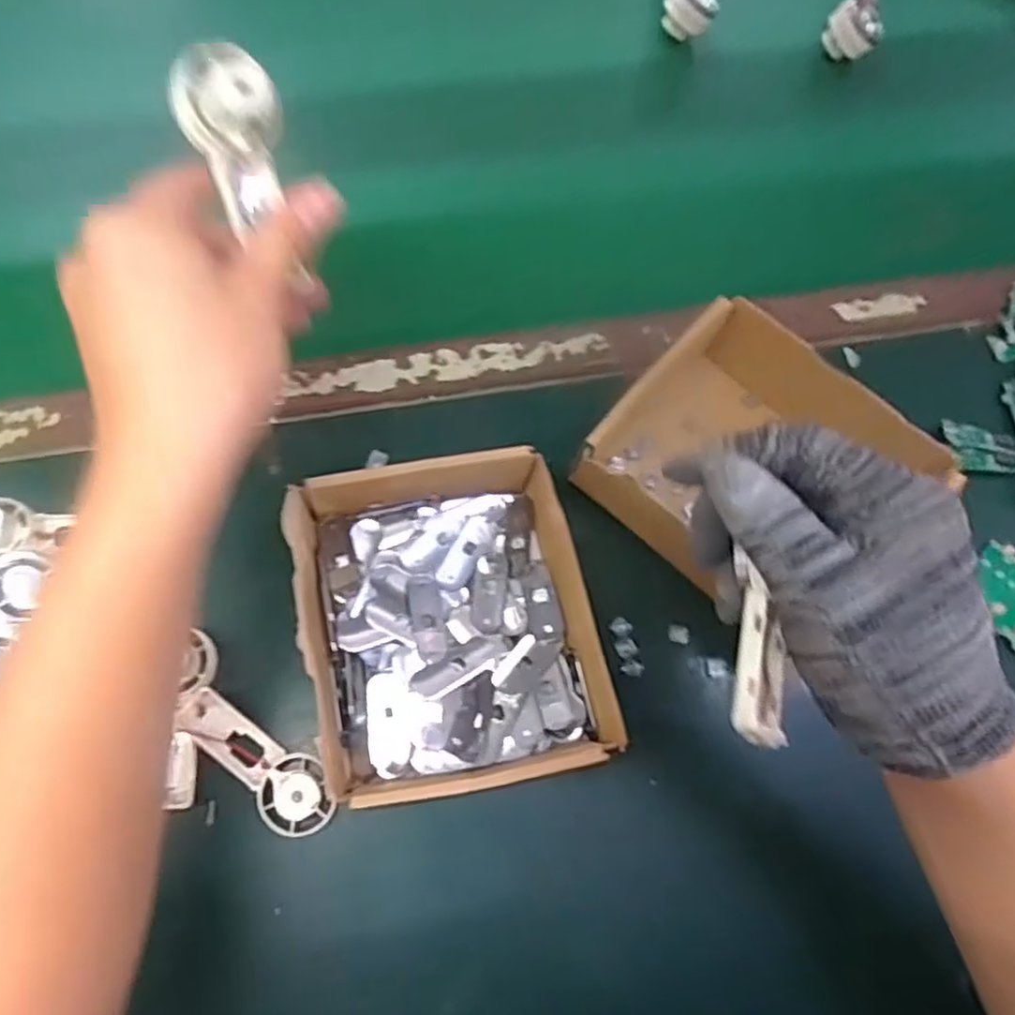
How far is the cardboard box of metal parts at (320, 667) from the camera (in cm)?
39.3
